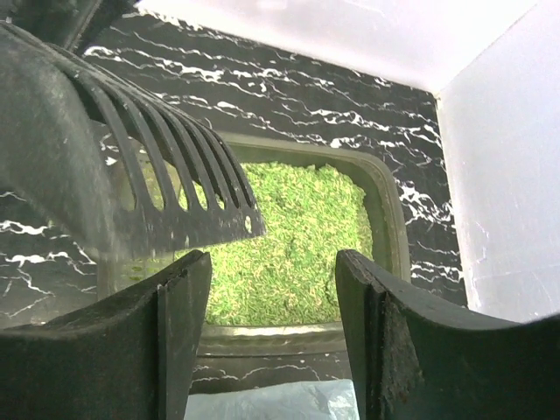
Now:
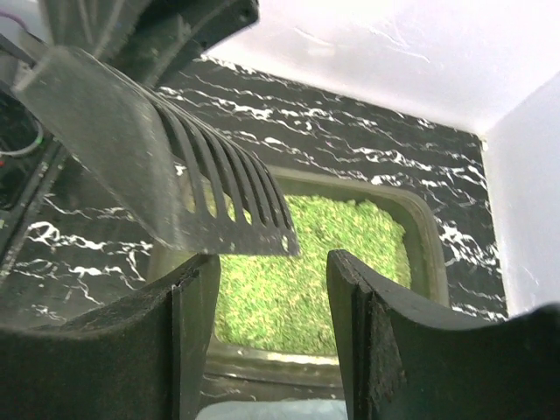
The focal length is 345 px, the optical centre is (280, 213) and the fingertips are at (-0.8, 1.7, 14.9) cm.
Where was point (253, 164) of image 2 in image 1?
[206, 139]
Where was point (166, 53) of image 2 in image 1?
[88, 5]
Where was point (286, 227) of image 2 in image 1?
[248, 205]
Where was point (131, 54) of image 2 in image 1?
[43, 6]
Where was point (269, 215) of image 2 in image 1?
[229, 196]
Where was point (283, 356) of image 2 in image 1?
[251, 330]
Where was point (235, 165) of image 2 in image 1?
[184, 142]
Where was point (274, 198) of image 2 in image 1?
[232, 174]
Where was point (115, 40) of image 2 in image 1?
out of view
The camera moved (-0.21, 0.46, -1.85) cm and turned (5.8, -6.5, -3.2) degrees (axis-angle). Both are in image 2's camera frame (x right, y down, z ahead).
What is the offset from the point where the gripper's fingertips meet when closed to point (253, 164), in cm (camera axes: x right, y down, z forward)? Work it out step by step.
Match in image 1: (206, 139)
Lens distortion: small
Without the rotation = (206, 139) rotated by (-5.8, 6.5, 3.2) degrees = (250, 173)
Parallax in y = 173 − 164 = 9 px, too small to triangulate
Depth by eye ≈ 16.6 cm
Right of the camera = (x − centre x) × depth ÷ focal length = (253 − 280) × 16.6 ÷ 345 = -1.3 cm
Down from the camera = (y − centre y) × depth ÷ focal length = (164 − 213) × 16.6 ÷ 345 = -2.4 cm
From the fingertips = (right, down, depth) − fingertips = (-1.3, -2.4, 16.6) − (-0.8, 1.7, 14.9) = (-0.5, -4.1, 1.7) cm
Between the fingers? no
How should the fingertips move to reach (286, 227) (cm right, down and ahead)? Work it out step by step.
Match in image 1: (248, 205)
Lens distortion: small
Without the rotation = (248, 205) rotated by (-5.8, 6.5, 3.2) degrees = (287, 239)
Parallax in y = 239 − 227 = 12 px
Pixels from centre = 239 − 213 = 26 px
Depth = (focal length × move down − pixels from centre × move ahead) ÷ parallax = (345 × 0.46 − 26 × (-1.85)) ÷ 12 = (158.7 − (-48.1)) ÷ 12 = 206.8 ÷ 12 = 17.2 cm
Right of the camera = (x − centre x) × depth ÷ focal length = (286 − 280) × 17.2 ÷ 345 = 0.3 cm
Down from the camera = (y − centre y) × depth ÷ focal length = (227 − 213) × 17.2 ÷ 345 = 0.7 cm
From the fingertips = (right, down, depth) − fingertips = (0.3, 0.7, 17.2) − (-0.8, 1.7, 14.9) = (1.1, -1.0, 2.3) cm
Between the fingers? no
